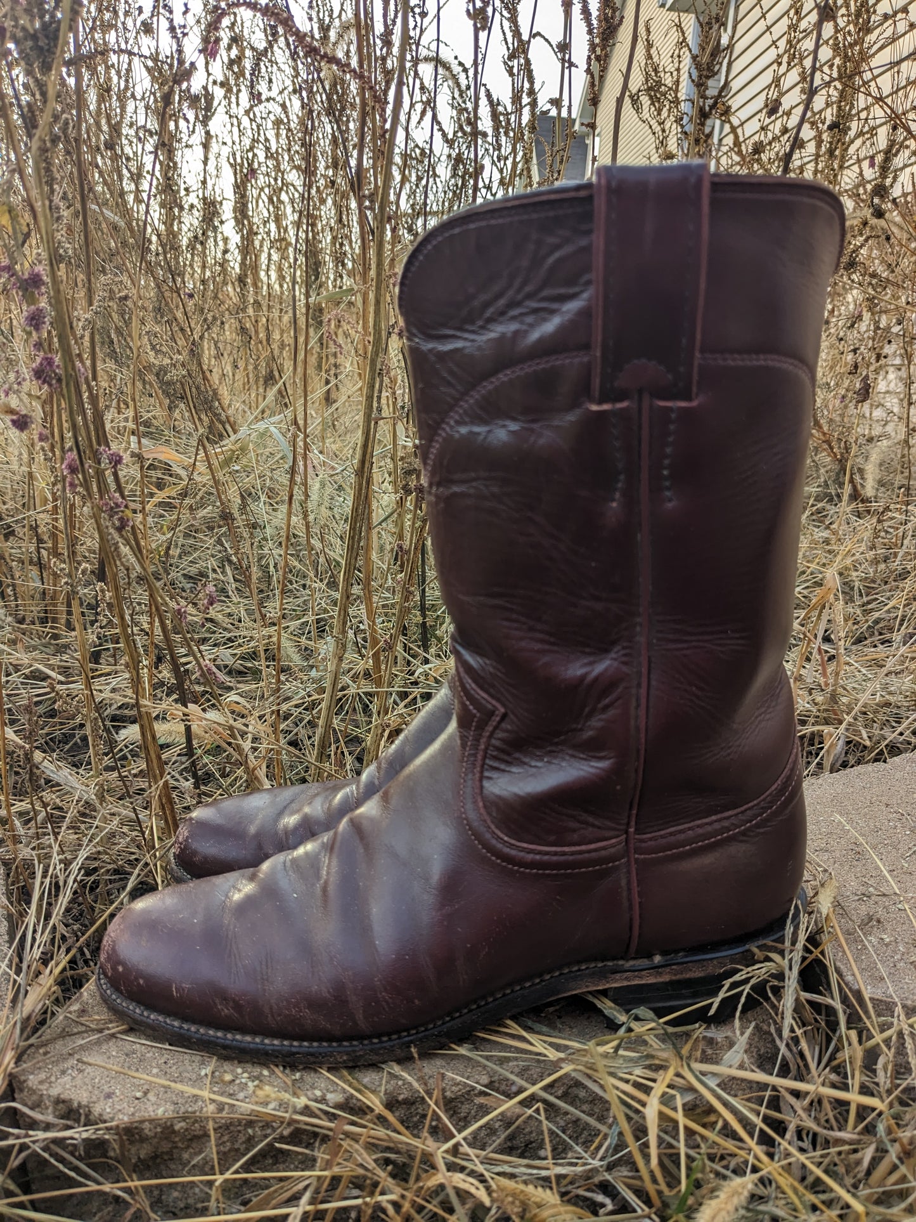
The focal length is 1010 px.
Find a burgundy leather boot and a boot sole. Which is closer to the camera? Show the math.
Burgundy leather boot: at (562, 640), depth ≈ 39.0 cm
Boot sole: at (608, 979), depth ≈ 43.7 cm
Comparison: 39.0 < 43.7
Closer to the camera: burgundy leather boot
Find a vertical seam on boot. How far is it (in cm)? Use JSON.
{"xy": [641, 660], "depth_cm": 38.9}
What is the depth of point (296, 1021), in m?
0.418
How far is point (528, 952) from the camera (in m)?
0.422
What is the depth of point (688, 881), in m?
0.420
